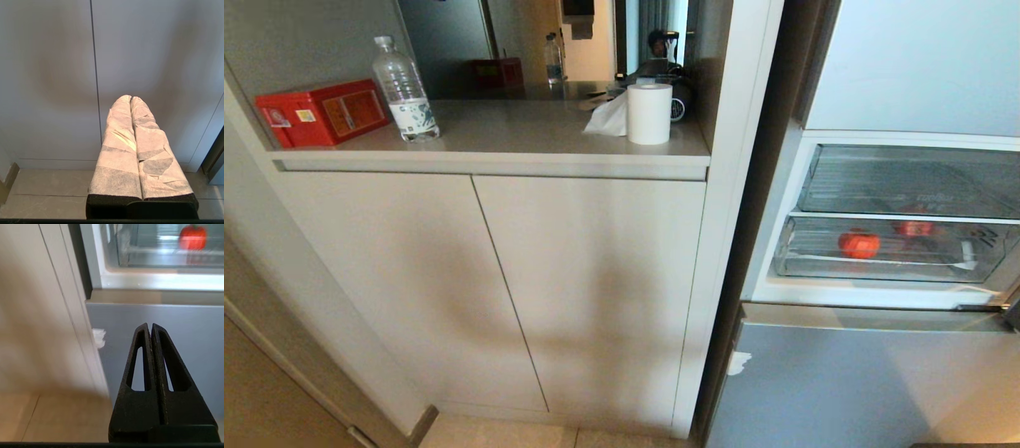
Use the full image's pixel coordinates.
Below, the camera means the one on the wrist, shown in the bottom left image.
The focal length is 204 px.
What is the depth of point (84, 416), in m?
1.12
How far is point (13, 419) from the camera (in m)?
1.11
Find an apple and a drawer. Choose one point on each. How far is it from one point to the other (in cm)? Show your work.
Apple: at (192, 238), depth: about 54.3 cm
Drawer: at (203, 254), depth: about 54.7 cm
Offset in the image plane: about 5.4 cm
Depth offset = 54.7 - 54.3 = 0.4 cm
Straight-line distance = sqrt(offset in the image plane^2 + depth offset^2) = sqrt(5.4^2 + 0.4^2) = 5.4 cm
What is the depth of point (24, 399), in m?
1.19
